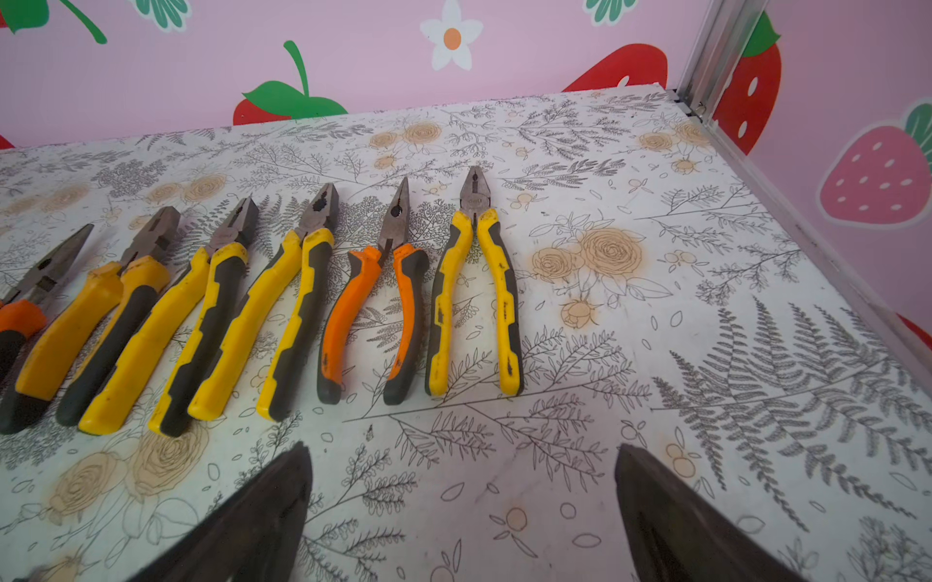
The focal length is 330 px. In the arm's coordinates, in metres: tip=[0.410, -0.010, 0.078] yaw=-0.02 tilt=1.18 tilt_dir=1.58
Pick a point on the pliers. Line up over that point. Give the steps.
Pliers: pixel (367, 259)
Going straight down, the gripper lands at: (473, 510)
Error right in the picture ≈ -0.065 m
Error up in the picture ≈ 0.128 m
Picture right, in the arm's axes = (cos(yaw), sin(yaw)) = (cos(-0.02), sin(-0.02)) = (1.000, -0.020)
Picture up, in the arm's axes = (-sin(yaw), cos(yaw)) = (0.020, 1.000)
Move = error right × picture right + error up × picture up = -0.065 × (1.000, -0.020) + 0.128 × (0.020, 1.000) = (-0.062, 0.129) m
Goal = tip + move = (0.410, -0.010) + (-0.062, 0.129) = (0.348, 0.119) m
Distance to move = √((-0.062)² + 0.129²) = 0.143 m
Lined up before the move (within 0.02 m)? 0.143 ≥ 0.02, so no
